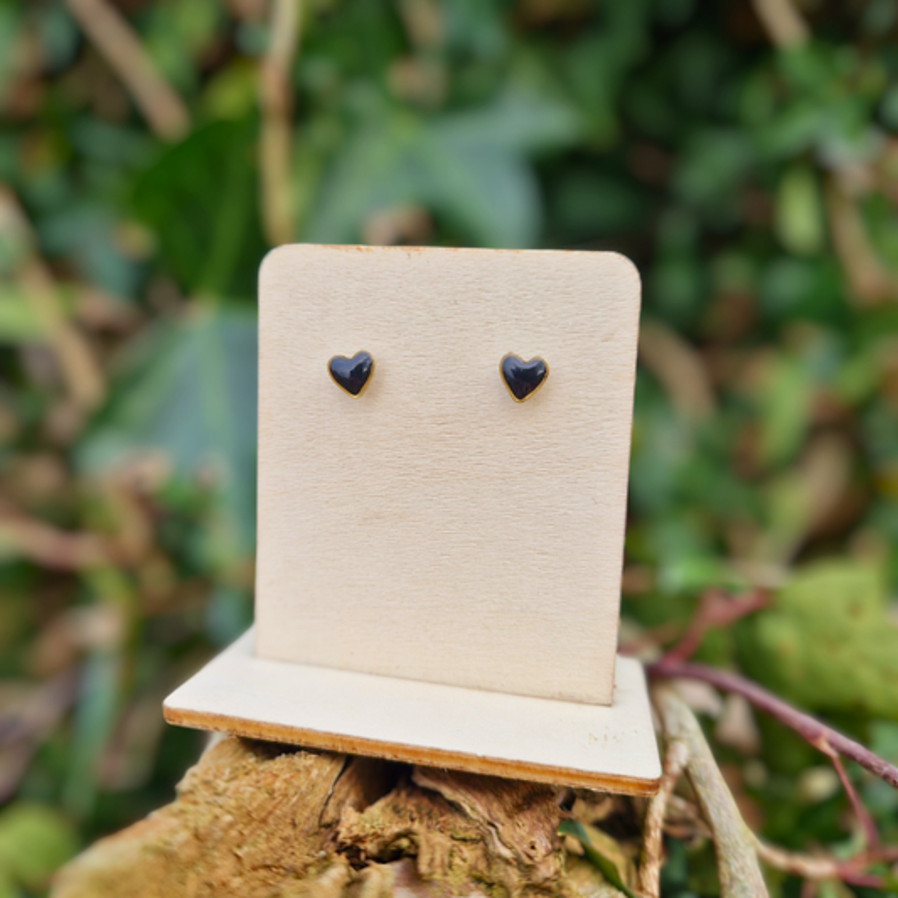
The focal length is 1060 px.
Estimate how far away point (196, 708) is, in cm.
12.4
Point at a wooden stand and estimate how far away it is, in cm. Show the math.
Location: (443, 519)
Opposite edges: (438, 251), (443, 762)
Apparent size = √((443 − 438)² + (762 − 251)²) = 511 px
Actual size ≈ 6.3 cm
Depth = focal length × actual size ÷ apparent size = 1060 × 6.3 ÷ 511 = 13.1 cm
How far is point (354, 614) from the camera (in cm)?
13.7
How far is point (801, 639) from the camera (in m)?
0.157
